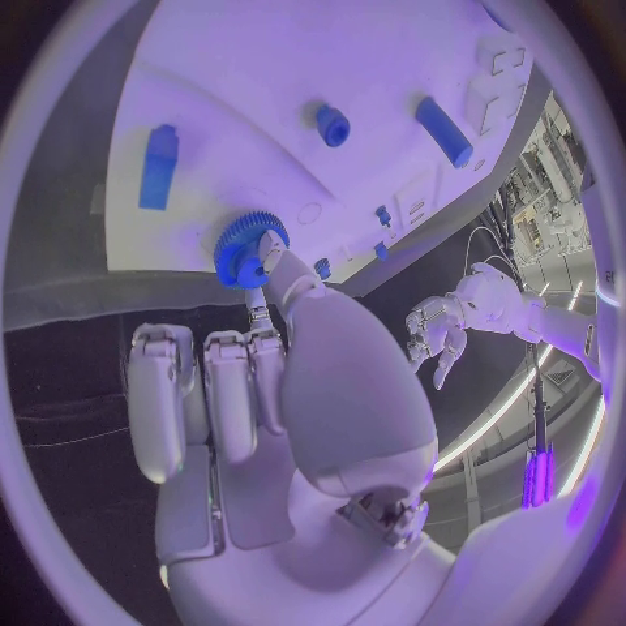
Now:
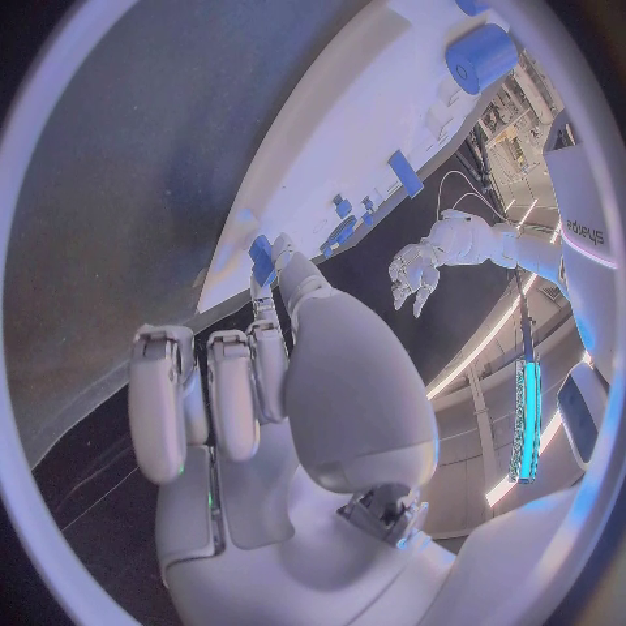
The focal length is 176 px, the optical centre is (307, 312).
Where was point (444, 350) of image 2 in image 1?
[443, 430]
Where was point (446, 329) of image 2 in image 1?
[449, 408]
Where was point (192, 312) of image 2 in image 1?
[106, 265]
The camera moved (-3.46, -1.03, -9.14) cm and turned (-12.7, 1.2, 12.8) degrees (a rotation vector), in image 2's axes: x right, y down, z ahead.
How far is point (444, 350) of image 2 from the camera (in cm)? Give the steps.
Match in image 1: (443, 430)
Lens distortion: too large to triangulate
Depth by eye ~ 115.9 cm
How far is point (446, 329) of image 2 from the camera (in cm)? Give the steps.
Match in image 1: (449, 408)
Lens distortion: too large to triangulate
Depth by eye ~ 112.0 cm
